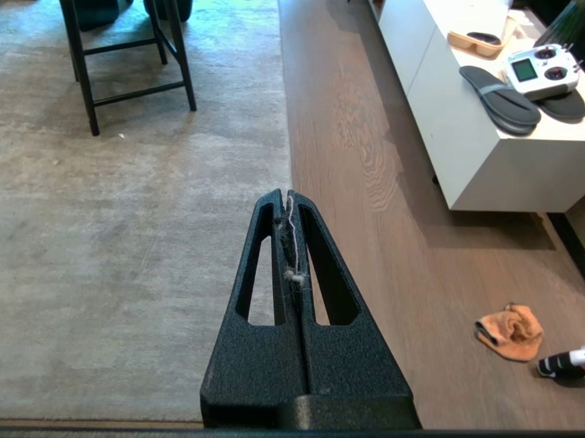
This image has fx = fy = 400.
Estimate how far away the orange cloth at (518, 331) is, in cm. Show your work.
Real size ~ 14.5 cm
Opposite edges: (490, 348), (537, 320)
Apparent size = sqrt((537 - 490)**2 + (348 - 320)**2) = 55 px
Depth = focal length * real size / apparent size = 400 * 14.5 / 55 = 105.5 cm
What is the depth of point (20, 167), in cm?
140.6
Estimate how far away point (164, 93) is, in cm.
169.7
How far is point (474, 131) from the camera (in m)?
1.114
